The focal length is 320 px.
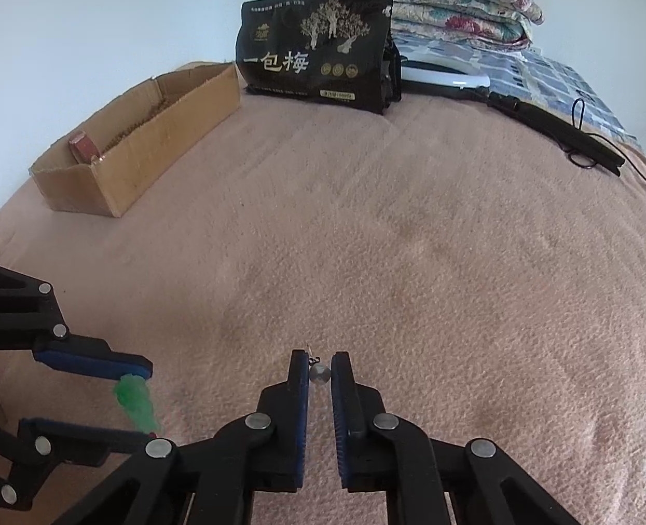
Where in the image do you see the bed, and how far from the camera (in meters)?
(415, 278), 0.183 meters

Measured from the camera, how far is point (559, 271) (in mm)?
178

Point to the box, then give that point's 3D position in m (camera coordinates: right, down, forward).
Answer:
(140, 148), at (-0.164, -0.105, 0.244)

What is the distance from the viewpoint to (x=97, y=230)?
0.24 metres

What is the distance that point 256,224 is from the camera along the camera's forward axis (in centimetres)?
22.3

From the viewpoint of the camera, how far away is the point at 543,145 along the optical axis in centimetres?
30.4

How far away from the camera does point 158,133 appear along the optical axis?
25.9cm

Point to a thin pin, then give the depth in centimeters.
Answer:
[319, 373], 12.6 centimeters

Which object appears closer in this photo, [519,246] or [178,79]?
[519,246]

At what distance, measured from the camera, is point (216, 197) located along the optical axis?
0.819 feet

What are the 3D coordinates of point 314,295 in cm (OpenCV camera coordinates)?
(-0.5, 1.9, 18.0)

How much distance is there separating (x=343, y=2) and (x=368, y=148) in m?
0.20

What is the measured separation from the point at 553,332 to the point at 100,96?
746mm

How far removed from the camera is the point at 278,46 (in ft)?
1.18

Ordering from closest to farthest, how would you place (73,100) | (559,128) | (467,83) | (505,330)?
1. (505,330)
2. (559,128)
3. (467,83)
4. (73,100)

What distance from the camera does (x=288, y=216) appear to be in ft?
0.74

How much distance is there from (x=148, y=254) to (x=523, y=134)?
424mm

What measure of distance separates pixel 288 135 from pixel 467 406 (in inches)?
11.53

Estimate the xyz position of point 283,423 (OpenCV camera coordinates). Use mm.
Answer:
(-11, 44, 79)

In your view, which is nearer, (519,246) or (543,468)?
(543,468)
